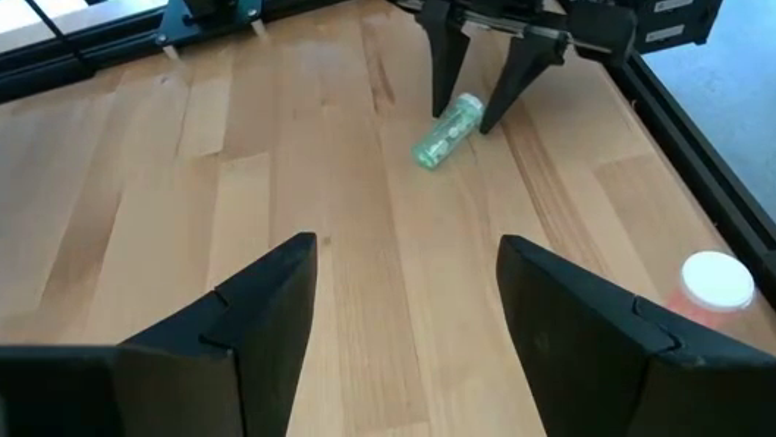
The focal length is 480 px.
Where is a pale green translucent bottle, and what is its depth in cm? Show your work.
Position in the image: (461, 116)
Edge pixels: (417, 162), (479, 99)
Size in pixels = √((479 - 417)² + (162 - 99)²) = 88 px
Physical size ≈ 6.6 cm
Distance = focal length · physical size / size in pixels = 480 · 6.6 / 88 = 36.0 cm
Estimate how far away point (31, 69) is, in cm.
56.7
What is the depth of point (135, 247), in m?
0.38
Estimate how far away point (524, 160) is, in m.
0.34
